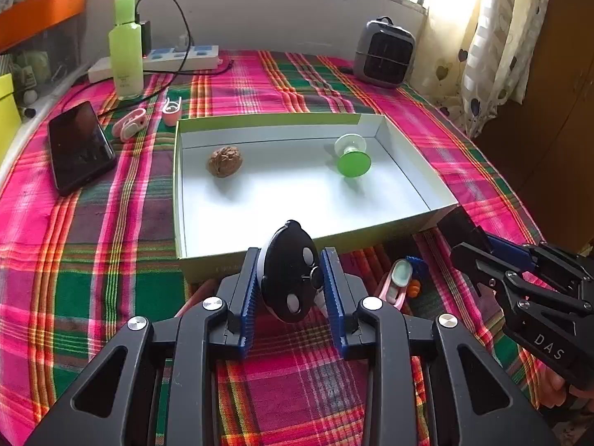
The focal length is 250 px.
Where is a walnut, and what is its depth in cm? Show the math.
Location: (225, 161)
Opposite edges: (208, 170), (240, 154)
Size in pixels = √((240 − 208)² + (170 − 154)²) = 36 px
Actual size ≈ 3.2 cm
Depth = focal length × actual size / size in pixels = 250 × 3.2 / 36 = 22.2 cm
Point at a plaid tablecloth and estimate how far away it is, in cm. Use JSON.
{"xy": [85, 281], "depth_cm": 13.1}
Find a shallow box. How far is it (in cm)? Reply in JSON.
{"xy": [410, 162], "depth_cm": 26.0}
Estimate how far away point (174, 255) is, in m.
0.16
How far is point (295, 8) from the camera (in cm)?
50.6
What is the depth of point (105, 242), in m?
0.16
